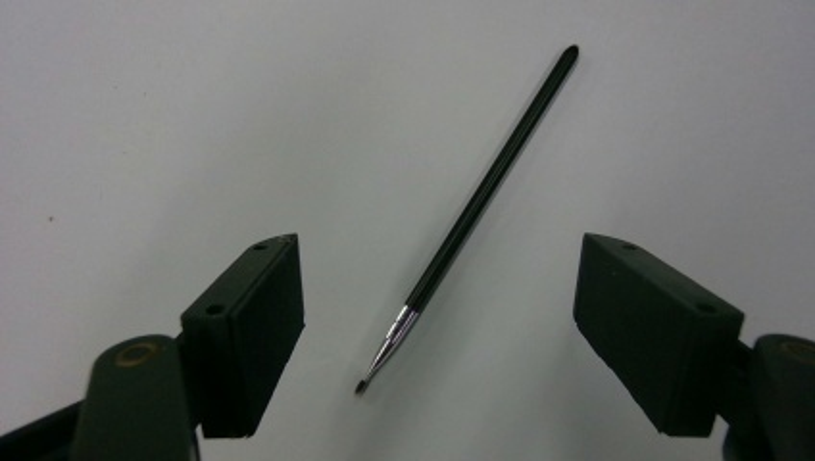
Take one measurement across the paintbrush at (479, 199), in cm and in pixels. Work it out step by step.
Physical span ≈ 15.0 cm
Endpoints: (360, 393), (574, 46)
Apparent span = √((574 - 360)² + (393 - 46)²) = 408 px
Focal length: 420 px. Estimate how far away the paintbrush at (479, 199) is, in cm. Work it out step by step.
Depth = focal length × physical span / apparent span = 420 × 15.0 / 408 = 15.4 cm
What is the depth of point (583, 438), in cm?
13.6
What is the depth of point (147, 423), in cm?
5.0
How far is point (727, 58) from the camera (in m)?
0.151
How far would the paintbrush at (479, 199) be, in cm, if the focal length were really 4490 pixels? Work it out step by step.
Depth = focal length × physical span / apparent span = 4490 × 15.0 / 408 = 165.1 cm
